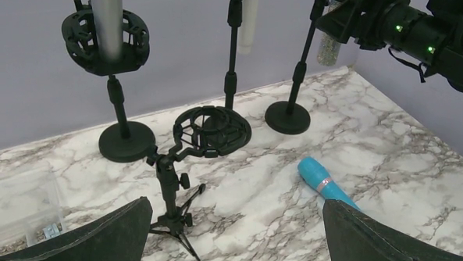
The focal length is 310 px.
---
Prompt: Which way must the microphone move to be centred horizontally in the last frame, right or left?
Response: Right.

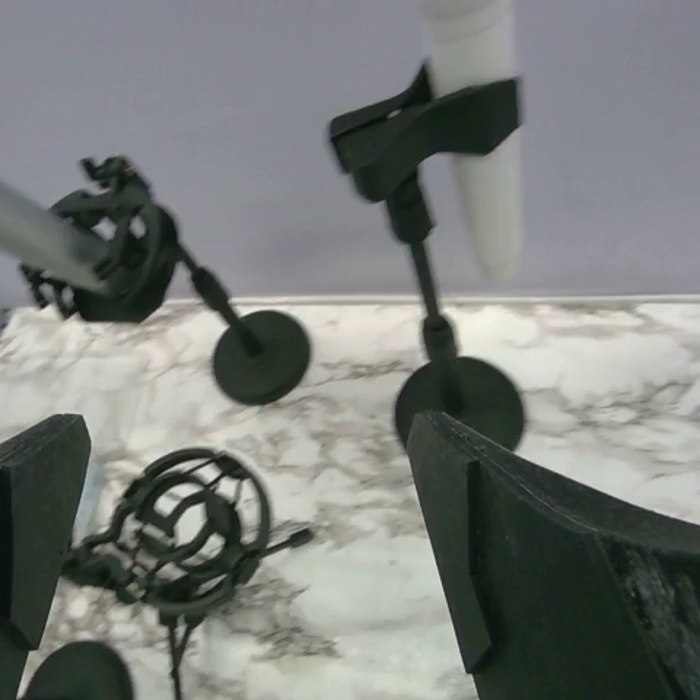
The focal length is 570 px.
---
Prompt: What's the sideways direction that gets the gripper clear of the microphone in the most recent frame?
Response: Left.

